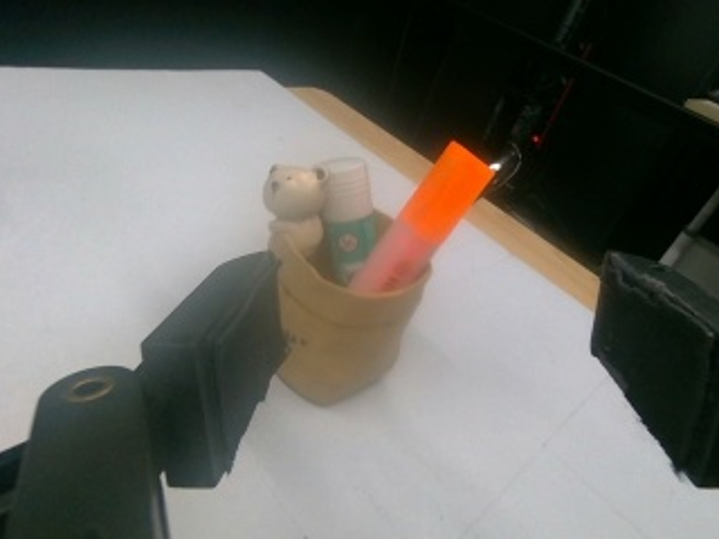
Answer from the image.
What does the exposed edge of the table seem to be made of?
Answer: Light-coloured wood
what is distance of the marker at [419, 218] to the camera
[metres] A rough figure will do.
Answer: 0.21
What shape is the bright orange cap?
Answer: The orange cap is roughly a cylinder.
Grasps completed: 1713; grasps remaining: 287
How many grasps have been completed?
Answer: 1713 grasps
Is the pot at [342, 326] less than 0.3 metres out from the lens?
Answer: yes
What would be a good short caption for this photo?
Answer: Gripper reaching toward a bear-decorated desk holder
